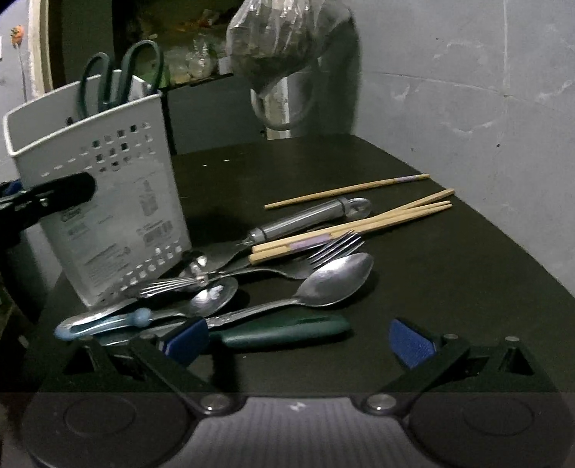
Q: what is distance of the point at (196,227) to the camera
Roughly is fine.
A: The point at (196,227) appears at a camera distance of 29 cm.
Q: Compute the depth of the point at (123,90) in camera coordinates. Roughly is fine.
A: The point at (123,90) appears at a camera distance of 16 cm.
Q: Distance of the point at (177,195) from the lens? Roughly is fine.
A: The point at (177,195) is at a depth of 21 cm.
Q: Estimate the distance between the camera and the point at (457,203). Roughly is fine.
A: The camera sees the point at (457,203) at a depth of 30 cm.
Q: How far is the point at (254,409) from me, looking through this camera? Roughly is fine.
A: The point at (254,409) has a depth from the camera of 5 cm.
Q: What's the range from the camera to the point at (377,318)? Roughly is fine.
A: Seen from the camera, the point at (377,318) lies at a depth of 17 cm.
